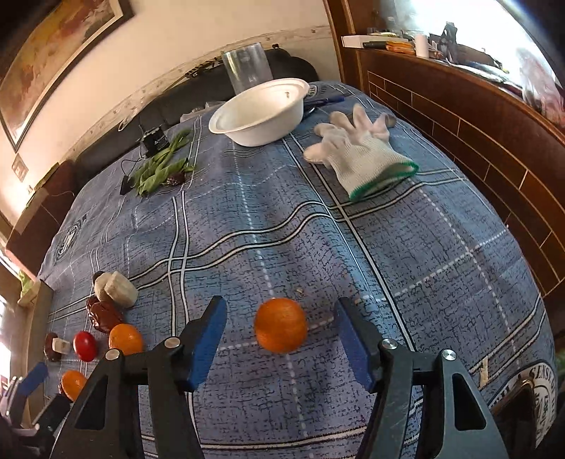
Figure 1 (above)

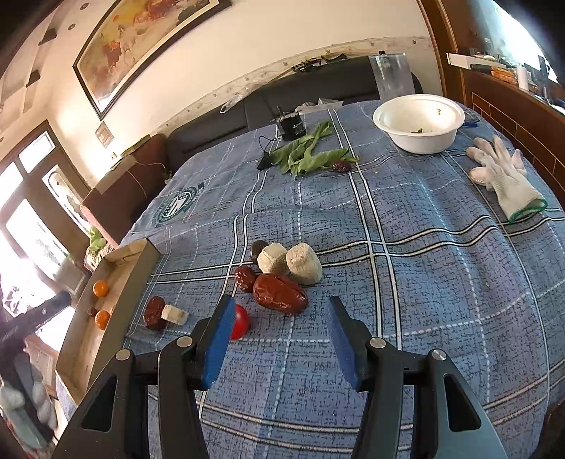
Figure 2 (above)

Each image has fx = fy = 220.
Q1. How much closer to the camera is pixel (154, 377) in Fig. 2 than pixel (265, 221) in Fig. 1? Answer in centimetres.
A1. 12.4 centimeters

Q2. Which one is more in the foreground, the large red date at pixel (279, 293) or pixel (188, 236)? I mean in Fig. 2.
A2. the large red date at pixel (279, 293)

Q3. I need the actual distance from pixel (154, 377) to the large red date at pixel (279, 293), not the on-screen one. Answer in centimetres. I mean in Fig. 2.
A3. 12.2 centimeters

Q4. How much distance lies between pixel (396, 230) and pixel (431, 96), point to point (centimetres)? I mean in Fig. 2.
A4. 28.0 centimeters

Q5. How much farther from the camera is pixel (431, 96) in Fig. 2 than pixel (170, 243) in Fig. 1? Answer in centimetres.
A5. 3.2 centimeters

